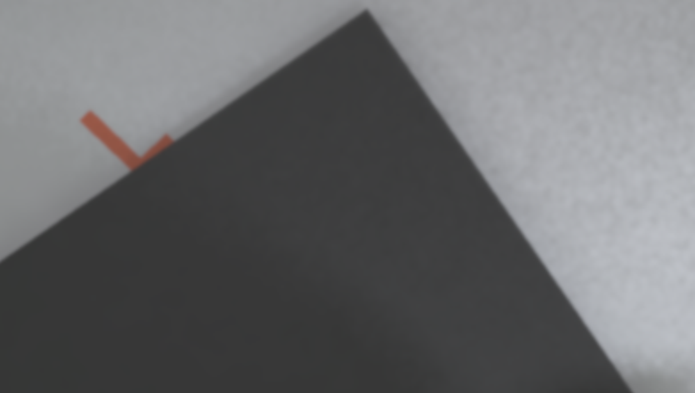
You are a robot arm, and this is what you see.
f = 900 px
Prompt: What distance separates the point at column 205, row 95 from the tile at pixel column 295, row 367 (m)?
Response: It comes to 0.043 meters.

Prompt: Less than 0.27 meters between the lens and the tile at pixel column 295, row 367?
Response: yes

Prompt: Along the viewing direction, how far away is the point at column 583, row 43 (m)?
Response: The depth is 0.125 meters.

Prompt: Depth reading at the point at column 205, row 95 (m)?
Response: It's about 0.135 meters away.

